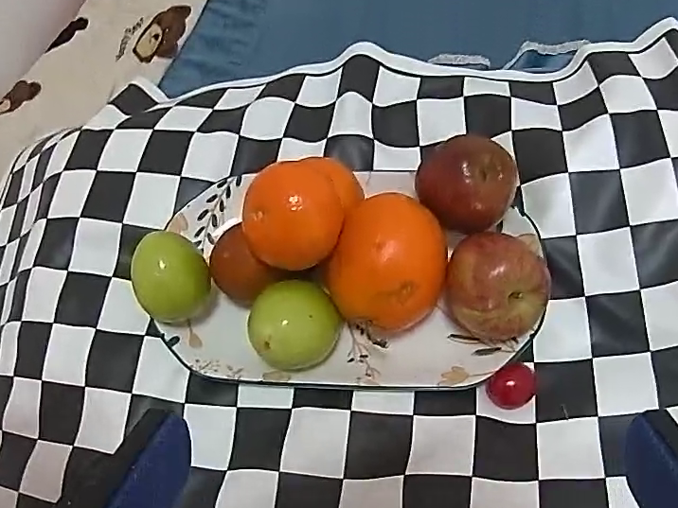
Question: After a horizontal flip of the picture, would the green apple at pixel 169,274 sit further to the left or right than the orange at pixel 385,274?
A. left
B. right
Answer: B.

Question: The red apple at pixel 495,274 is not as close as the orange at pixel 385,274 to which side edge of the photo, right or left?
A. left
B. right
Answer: A.

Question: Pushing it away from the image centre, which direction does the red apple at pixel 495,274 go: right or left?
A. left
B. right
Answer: B.

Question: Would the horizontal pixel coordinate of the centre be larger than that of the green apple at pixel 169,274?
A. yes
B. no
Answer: A.

